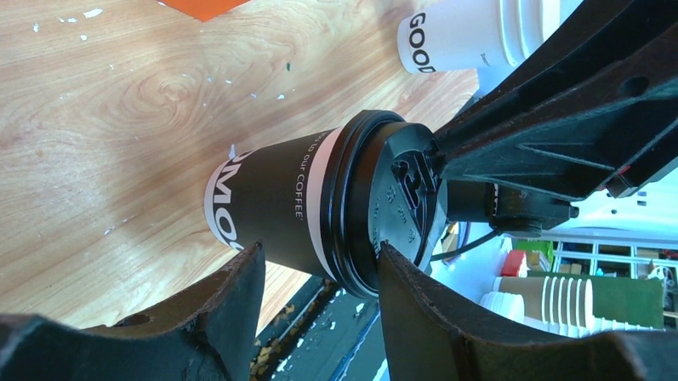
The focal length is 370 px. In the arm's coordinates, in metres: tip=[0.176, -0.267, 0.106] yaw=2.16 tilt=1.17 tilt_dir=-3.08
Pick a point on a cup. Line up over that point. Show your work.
Cup: pixel (328, 193)
Going straight down, the gripper lands at: (320, 250)
Gap right in the image ~ -0.002 m
Gap up in the image ~ 0.022 m
Image right, in the arm's axes = (cos(yaw), sin(yaw)) = (cos(2.16), sin(2.16)) = (-0.556, 0.831)
Image up, in the arm's axes = (-sin(yaw), cos(yaw)) = (-0.831, -0.556)
Move = gap right * image right + gap up * image up = -0.002 * (-0.556, 0.831) + 0.022 * (-0.831, -0.556) = (-0.017, -0.014) m
Goal = tip + move = (0.176, -0.267) + (-0.017, -0.014) = (0.159, -0.281) m
Distance to move = sqrt((-0.017)**2 + (-0.014)**2) = 0.022 m
Lined up before moving (within 0.02 m)? 0.022 >= 0.02, so no
